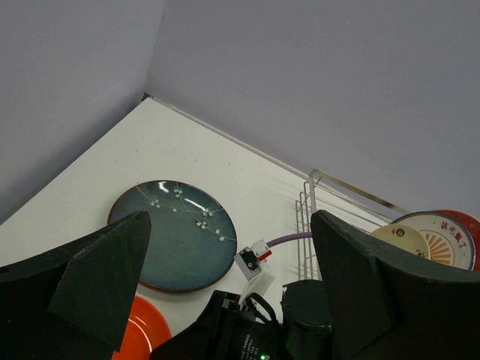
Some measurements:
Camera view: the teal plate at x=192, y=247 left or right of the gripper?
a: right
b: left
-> b: left
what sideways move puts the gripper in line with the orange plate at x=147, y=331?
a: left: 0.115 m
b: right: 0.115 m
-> a: left: 0.115 m
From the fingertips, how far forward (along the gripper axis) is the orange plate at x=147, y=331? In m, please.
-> 0.007 m
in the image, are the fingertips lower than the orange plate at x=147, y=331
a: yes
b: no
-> b: no
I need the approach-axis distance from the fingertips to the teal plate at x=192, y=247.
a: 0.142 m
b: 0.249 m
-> a: 0.142 m
